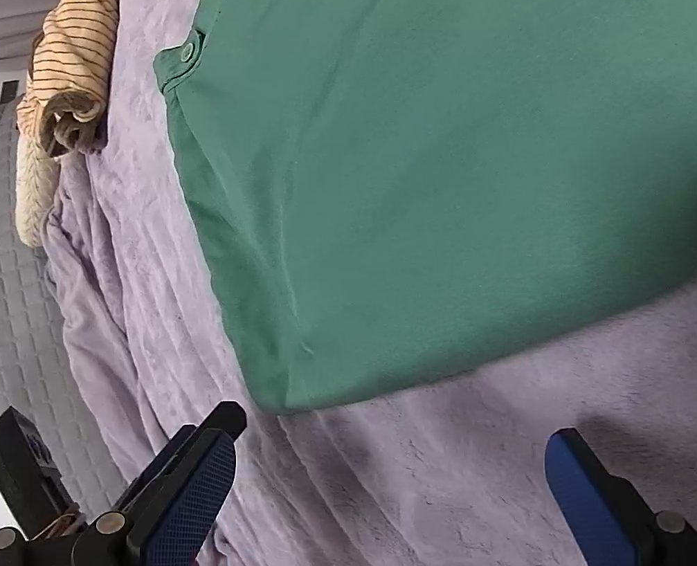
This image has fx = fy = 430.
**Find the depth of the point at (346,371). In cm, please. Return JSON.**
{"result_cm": 20.1}

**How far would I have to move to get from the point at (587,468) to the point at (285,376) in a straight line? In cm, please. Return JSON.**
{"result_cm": 18.7}

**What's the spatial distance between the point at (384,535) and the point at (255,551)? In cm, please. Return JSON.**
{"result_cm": 34.3}

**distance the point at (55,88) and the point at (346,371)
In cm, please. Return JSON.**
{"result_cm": 72.5}

